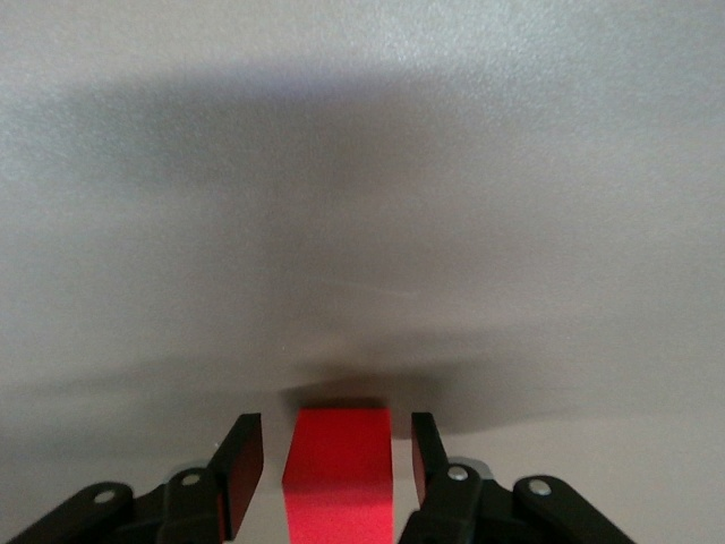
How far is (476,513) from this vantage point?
0.10 meters

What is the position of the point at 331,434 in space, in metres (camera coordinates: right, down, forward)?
(-0.012, 0.057, 0.155)

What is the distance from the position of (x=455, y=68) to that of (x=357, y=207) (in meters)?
0.05

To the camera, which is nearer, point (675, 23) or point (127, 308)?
point (675, 23)

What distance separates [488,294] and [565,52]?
0.07 metres

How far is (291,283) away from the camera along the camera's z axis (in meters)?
0.15

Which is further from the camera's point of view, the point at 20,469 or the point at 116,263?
the point at 20,469

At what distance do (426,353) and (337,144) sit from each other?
0.08 m

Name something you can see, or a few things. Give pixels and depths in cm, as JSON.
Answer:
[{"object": "red cube", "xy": [339, 472], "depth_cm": 14.0}]

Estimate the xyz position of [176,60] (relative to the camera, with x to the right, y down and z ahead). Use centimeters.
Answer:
(-5.3, -6.0, 12.2)

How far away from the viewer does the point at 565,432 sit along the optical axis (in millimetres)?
169

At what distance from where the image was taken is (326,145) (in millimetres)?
131

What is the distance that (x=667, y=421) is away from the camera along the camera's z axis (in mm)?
166

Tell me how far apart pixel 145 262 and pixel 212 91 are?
0.06 m

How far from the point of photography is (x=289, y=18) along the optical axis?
11.8 centimetres

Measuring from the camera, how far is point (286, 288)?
0.488 ft

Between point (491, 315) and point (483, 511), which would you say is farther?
point (491, 315)

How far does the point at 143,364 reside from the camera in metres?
0.16
